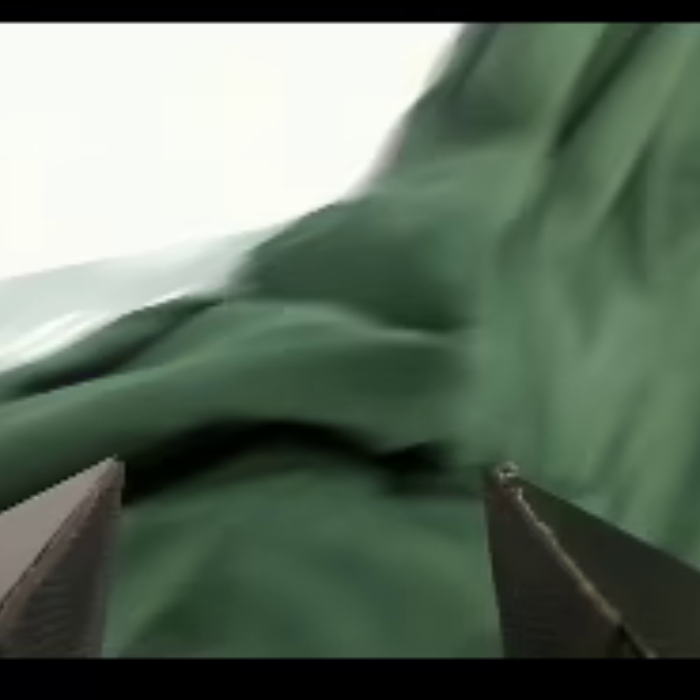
The camera is separated from the spot at pixel <217, 247> by 28.9 cm.
The spot at pixel <73, 160> sits 26.0 cm from the camera.
Relative to the camera, the spot at pixel <153, 289> sits at a depth of 27.8 cm.
Along the camera's viewing axis, the spot at pixel <217, 66> is 28.4 cm out.
